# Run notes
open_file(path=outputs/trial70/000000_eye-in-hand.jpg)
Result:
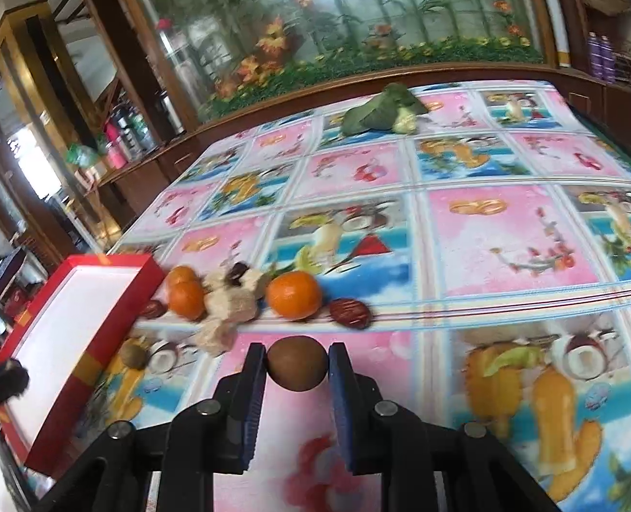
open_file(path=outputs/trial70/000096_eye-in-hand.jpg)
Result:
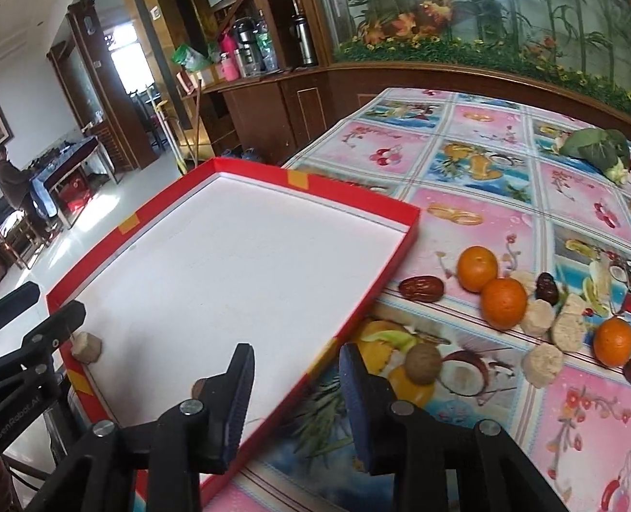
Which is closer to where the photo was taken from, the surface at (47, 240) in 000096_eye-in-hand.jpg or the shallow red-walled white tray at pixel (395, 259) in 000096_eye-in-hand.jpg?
the shallow red-walled white tray at pixel (395, 259) in 000096_eye-in-hand.jpg

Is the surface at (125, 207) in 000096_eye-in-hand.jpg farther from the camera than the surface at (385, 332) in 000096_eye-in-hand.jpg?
yes

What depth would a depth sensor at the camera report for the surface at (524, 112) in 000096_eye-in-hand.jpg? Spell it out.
thirty-nine centimetres

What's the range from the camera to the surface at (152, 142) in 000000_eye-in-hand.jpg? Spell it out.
one hundred forty-five centimetres

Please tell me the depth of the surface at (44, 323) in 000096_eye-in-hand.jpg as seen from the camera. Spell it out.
eleven centimetres

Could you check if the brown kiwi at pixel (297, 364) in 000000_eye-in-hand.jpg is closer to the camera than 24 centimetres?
yes

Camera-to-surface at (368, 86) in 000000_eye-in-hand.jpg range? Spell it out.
one hundred eight centimetres

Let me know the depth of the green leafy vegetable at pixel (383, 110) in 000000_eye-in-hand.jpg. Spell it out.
thirty-nine centimetres

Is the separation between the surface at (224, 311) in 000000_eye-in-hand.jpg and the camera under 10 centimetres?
no

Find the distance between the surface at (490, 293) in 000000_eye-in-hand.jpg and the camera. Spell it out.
sixteen centimetres

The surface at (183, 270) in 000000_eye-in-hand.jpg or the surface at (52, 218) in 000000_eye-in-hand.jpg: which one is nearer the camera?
the surface at (183, 270) in 000000_eye-in-hand.jpg

